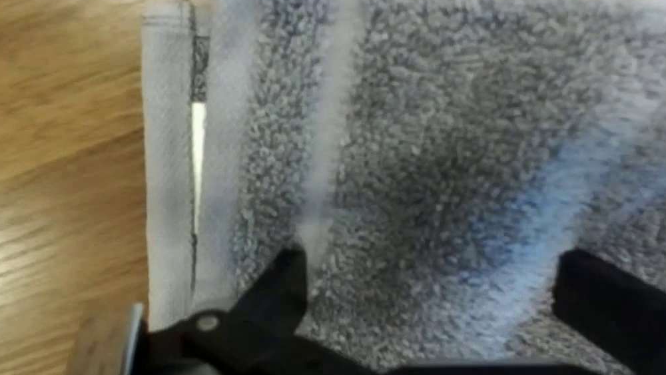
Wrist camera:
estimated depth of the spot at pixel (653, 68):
14.0 centimetres
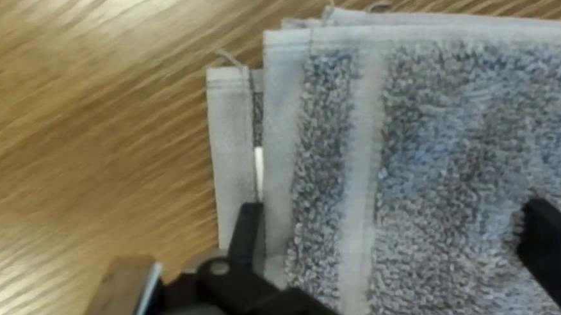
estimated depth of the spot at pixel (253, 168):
16.5 centimetres
